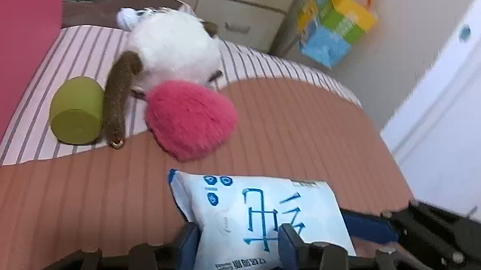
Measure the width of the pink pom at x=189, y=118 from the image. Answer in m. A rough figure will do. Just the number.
0.06
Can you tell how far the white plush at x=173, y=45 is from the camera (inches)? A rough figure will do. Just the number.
8
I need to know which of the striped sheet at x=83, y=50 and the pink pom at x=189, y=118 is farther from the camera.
striped sheet
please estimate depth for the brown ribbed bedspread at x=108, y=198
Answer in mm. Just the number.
167
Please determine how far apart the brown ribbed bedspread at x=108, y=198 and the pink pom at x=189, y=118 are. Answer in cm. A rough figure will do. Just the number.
7
